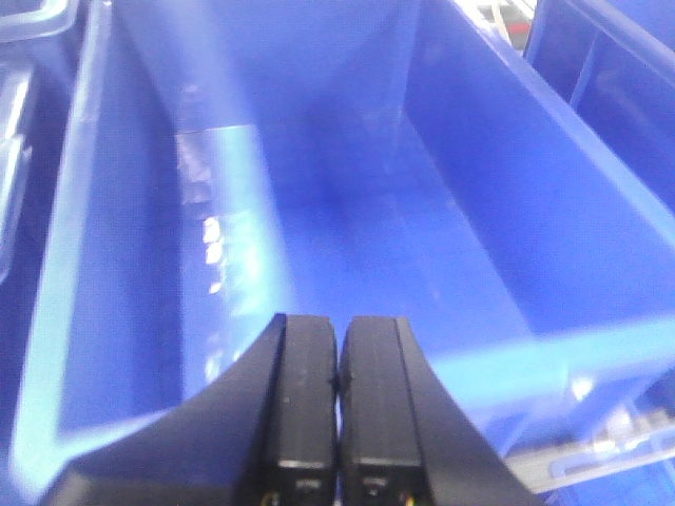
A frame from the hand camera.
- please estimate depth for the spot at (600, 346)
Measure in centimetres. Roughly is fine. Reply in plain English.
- It's about 25 centimetres away.
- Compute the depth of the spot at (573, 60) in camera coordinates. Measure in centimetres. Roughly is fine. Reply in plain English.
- Close to 54 centimetres.
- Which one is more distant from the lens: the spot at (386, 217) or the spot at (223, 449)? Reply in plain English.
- The spot at (386, 217), it's more distant.
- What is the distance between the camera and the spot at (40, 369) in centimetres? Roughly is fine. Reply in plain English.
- Roughly 23 centimetres from the viewpoint.
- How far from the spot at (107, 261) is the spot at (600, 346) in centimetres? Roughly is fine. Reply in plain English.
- About 28 centimetres.
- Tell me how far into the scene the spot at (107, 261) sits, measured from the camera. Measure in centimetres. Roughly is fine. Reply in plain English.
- It's 33 centimetres away.
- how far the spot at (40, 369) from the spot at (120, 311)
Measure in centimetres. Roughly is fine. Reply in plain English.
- They're about 10 centimetres apart.
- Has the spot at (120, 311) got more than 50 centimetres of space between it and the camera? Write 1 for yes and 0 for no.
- 0
